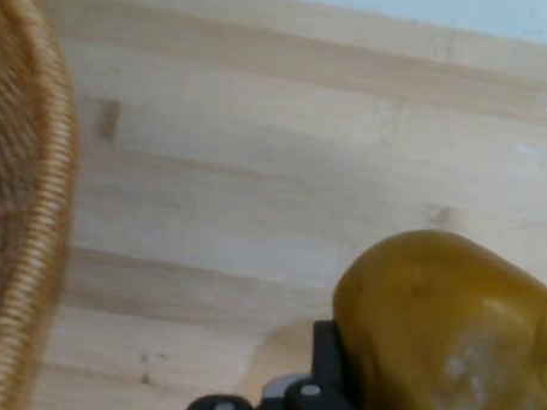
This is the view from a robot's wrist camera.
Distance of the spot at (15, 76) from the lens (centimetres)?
It's 29.6 cm away.
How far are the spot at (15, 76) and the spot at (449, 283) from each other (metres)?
Close to 0.207 m.
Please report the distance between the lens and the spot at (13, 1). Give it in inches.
10.0 in, roughly.
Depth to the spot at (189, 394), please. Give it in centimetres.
That's 28.1 cm.
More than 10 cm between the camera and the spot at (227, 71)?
yes
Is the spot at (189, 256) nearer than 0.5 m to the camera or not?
yes
